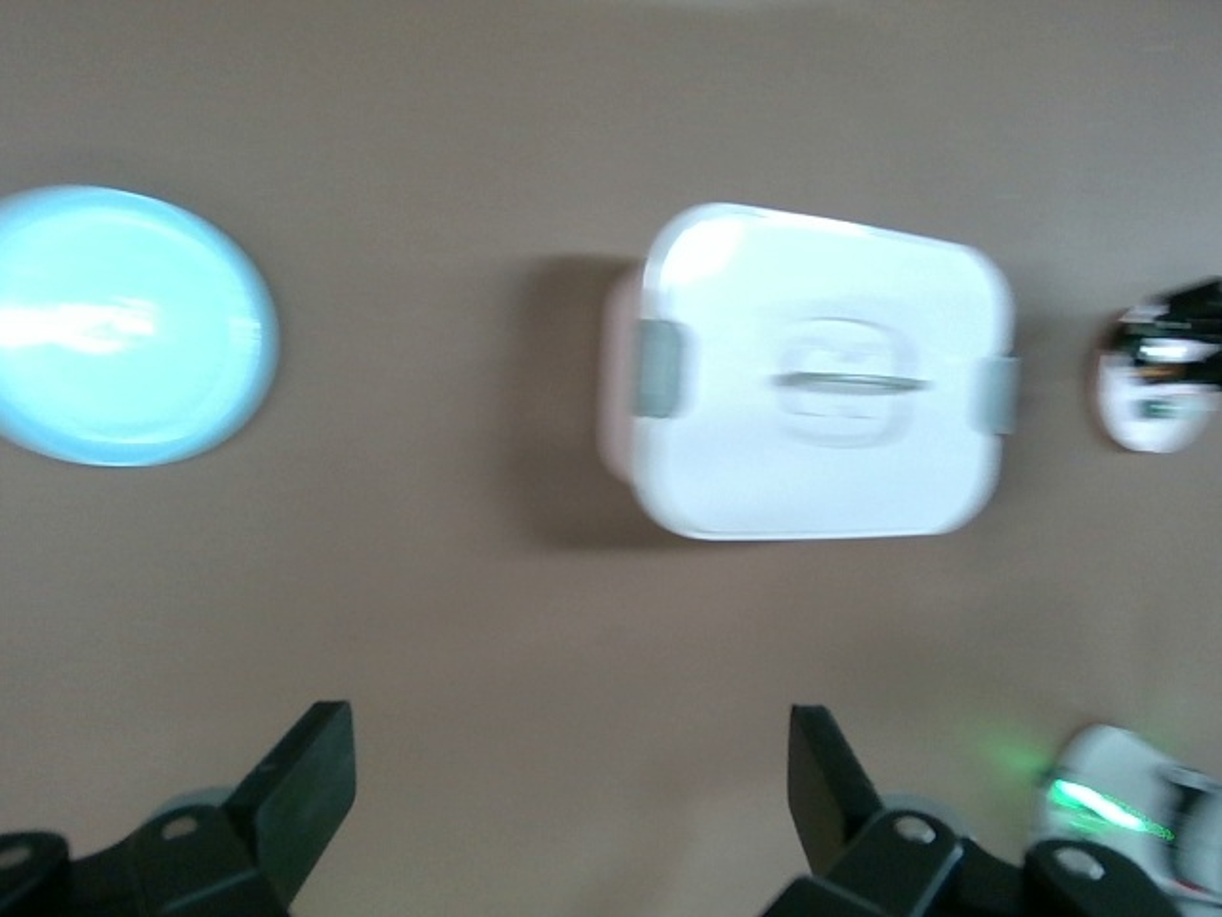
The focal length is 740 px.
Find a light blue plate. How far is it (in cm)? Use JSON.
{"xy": [138, 319], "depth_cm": 51.2}
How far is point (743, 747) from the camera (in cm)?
75.7
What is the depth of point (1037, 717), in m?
0.926
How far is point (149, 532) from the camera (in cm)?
53.4
